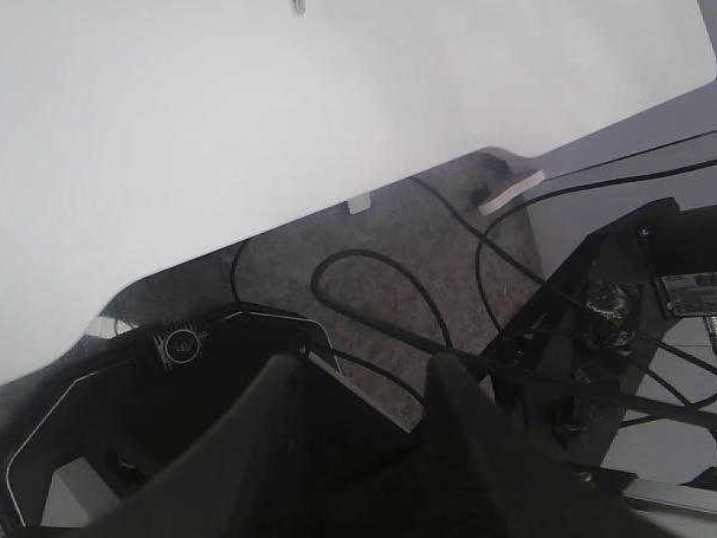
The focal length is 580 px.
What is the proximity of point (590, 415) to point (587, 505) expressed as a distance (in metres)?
0.497

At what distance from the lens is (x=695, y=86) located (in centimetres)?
69.4

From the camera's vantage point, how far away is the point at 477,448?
0.084 meters

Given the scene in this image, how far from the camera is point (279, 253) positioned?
1138 mm

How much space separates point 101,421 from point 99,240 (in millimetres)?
534

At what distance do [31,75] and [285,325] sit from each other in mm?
710

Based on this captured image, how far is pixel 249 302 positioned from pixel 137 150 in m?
0.776

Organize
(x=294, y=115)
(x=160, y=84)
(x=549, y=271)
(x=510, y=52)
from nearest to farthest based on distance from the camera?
(x=160, y=84) → (x=294, y=115) → (x=510, y=52) → (x=549, y=271)

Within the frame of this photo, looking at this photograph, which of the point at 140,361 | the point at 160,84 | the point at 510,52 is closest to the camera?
the point at 160,84

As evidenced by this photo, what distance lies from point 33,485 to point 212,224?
591mm

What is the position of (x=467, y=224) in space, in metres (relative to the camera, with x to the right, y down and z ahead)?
(0.264, -0.109, 1.401)

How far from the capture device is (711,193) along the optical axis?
1.131m

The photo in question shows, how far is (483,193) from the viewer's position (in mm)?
1458

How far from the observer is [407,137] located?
0.442 meters

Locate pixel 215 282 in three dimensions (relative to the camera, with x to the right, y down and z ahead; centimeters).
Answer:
(-25.8, 2.3, 105.4)

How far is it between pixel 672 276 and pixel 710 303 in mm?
37

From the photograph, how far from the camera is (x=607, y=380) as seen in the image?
1.757ft

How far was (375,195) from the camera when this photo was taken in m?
1.279

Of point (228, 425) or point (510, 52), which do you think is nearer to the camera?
point (228, 425)

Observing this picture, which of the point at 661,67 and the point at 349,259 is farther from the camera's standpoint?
the point at 349,259

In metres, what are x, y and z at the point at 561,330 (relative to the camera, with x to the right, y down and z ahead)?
(0.177, 0.054, 0.515)

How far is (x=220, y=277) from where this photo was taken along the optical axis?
105.9cm

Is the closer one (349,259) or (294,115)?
(294,115)
